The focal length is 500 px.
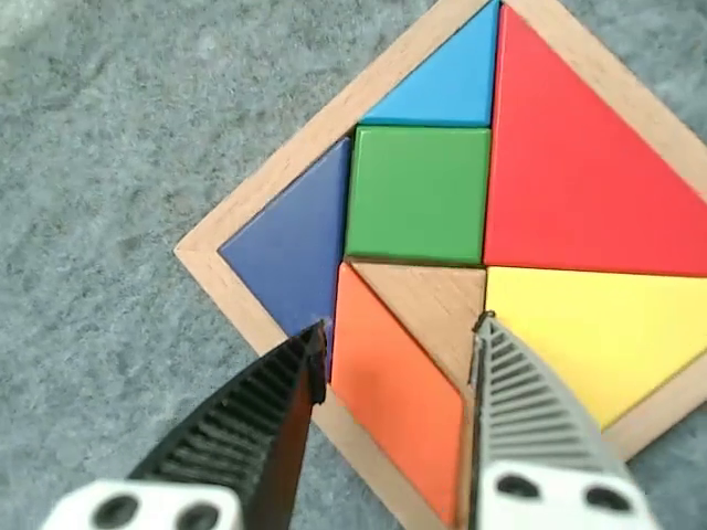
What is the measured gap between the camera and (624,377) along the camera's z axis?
12.5cm

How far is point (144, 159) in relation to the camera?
157 millimetres

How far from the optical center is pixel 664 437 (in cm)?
13.2

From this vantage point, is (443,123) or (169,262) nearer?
(443,123)

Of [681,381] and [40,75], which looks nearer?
[681,381]

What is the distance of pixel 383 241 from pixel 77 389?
0.358ft

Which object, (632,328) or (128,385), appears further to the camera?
(128,385)

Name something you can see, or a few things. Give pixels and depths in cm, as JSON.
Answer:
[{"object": "red triangle", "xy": [586, 178], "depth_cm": 12.7}]

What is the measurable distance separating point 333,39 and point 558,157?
7.3cm

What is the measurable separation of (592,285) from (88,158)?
0.153 m

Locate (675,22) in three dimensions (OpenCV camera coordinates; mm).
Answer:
(86, -65, 133)

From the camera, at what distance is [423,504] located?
134 millimetres

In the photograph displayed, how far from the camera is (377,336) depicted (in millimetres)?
135

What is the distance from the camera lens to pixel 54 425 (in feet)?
0.526

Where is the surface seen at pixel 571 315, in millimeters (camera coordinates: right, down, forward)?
(55, 13, 127)

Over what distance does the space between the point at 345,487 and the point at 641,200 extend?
112mm

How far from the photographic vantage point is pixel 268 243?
0.459 ft

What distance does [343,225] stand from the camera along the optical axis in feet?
0.451
